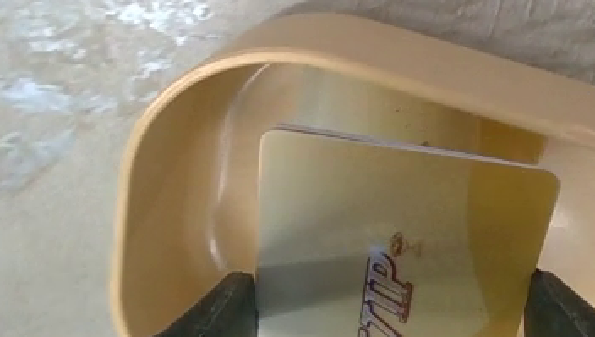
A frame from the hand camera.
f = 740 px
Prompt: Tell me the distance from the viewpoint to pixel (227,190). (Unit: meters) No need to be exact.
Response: Approximately 0.20 m

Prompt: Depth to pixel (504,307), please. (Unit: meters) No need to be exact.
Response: Approximately 0.14 m

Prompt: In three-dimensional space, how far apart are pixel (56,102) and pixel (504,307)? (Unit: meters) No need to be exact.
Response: Approximately 0.13 m

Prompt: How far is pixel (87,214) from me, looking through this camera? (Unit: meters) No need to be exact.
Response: Approximately 0.22 m

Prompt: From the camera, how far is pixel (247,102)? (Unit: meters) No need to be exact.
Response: Approximately 0.19 m

